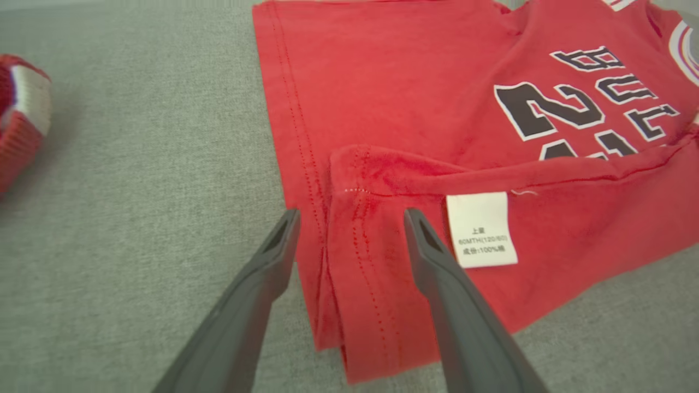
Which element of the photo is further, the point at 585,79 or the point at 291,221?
the point at 585,79

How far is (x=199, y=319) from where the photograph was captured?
10.0 cm

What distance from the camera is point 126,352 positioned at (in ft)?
0.308

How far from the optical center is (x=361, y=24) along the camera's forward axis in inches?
7.48

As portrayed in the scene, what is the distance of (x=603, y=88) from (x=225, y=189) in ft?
0.843

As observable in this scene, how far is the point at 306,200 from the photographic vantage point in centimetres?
12.2

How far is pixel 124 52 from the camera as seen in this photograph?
0.166 meters

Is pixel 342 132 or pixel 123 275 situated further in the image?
pixel 342 132

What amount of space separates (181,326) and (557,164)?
18.6 cm

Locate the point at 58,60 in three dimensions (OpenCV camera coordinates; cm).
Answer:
(-18.6, -8.2, 16.1)

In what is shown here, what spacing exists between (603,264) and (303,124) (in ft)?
0.529

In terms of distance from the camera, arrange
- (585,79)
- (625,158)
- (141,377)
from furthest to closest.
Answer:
1. (585,79)
2. (625,158)
3. (141,377)

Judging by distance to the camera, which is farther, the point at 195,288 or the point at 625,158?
the point at 625,158

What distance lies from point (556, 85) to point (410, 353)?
0.642ft

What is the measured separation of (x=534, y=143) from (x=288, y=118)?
14.0 cm

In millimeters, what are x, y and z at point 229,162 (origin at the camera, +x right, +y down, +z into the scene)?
(-56, -12, 129)

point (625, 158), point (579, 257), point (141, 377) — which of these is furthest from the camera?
point (625, 158)

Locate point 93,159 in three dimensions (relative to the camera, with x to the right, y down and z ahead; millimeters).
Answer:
(-123, -14, 125)

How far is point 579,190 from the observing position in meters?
0.131

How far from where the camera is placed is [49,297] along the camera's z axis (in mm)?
98

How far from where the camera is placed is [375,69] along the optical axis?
0.169m

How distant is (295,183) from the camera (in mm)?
125

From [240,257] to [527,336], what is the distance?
0.125m
